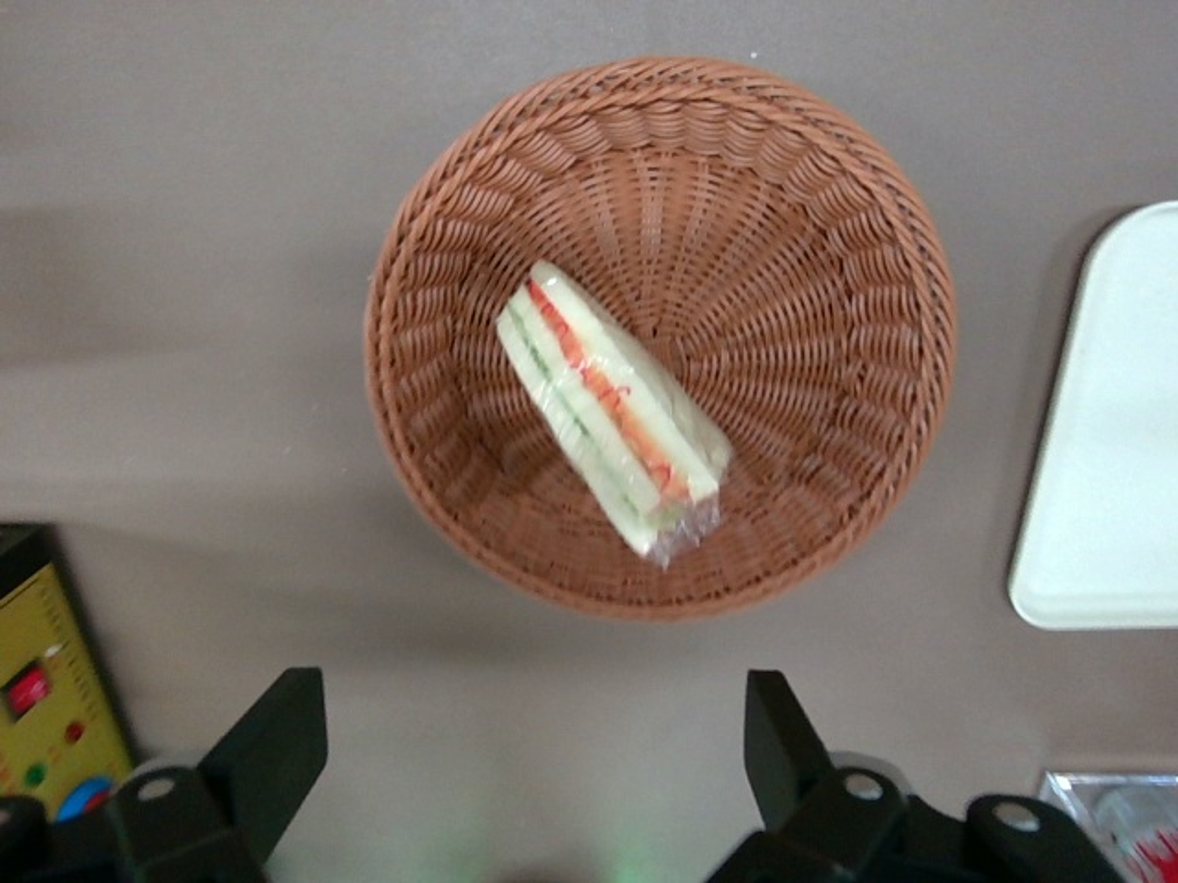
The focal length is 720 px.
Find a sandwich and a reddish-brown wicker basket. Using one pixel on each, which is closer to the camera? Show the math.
Sandwich: at (612, 412), depth ≈ 32.3 cm
Reddish-brown wicker basket: at (829, 276), depth ≈ 37.2 cm
Depths: 32.3 < 37.2
Closer: sandwich
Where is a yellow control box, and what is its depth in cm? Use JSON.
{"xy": [46, 709], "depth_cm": 46.3}
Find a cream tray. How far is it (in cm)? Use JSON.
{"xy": [1110, 442], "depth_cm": 42.0}
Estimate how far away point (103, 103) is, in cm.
36.3
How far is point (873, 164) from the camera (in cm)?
30.8
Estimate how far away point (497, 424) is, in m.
0.415
